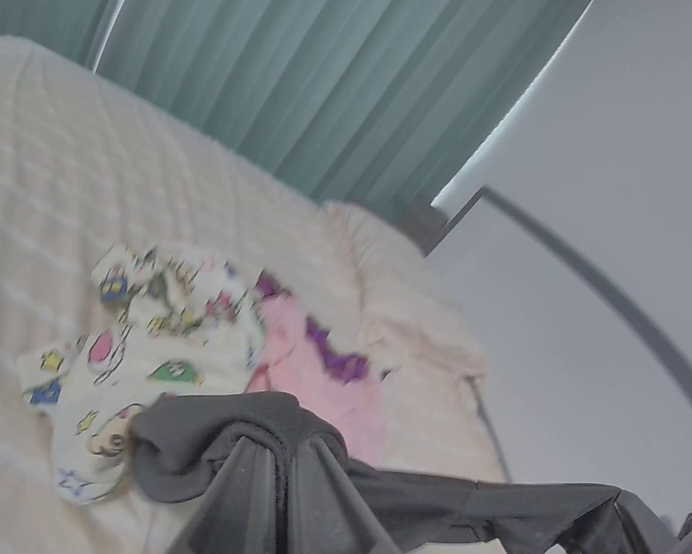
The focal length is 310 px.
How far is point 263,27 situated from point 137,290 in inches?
52.89

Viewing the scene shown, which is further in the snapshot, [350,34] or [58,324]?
[350,34]

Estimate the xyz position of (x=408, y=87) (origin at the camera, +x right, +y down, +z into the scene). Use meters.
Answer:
(0.312, -0.846, 1.312)

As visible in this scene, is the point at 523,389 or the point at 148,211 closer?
the point at 148,211

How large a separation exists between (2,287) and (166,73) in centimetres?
138.0

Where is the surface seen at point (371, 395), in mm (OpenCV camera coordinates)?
(45, 192, 501)

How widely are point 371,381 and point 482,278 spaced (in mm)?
666

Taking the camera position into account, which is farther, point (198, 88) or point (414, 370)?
point (198, 88)

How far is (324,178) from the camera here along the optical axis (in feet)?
4.973

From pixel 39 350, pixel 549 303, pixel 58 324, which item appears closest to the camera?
pixel 39 350

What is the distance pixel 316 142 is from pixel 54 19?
4.929 ft

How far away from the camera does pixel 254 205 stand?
31.77 inches

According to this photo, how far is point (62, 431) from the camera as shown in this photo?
0.572 feet

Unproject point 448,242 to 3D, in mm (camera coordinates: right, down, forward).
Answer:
(414, -138, 1269)

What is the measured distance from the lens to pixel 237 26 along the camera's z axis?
42.09 inches

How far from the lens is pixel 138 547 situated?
0.174 metres

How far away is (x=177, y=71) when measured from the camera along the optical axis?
1129mm

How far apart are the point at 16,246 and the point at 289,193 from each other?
2.878 ft

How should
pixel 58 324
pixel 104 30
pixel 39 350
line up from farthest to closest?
1. pixel 104 30
2. pixel 58 324
3. pixel 39 350

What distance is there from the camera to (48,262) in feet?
0.925

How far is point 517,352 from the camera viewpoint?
78.3 centimetres

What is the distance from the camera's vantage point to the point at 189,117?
1251 mm

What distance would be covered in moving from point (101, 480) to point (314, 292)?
1.724 ft
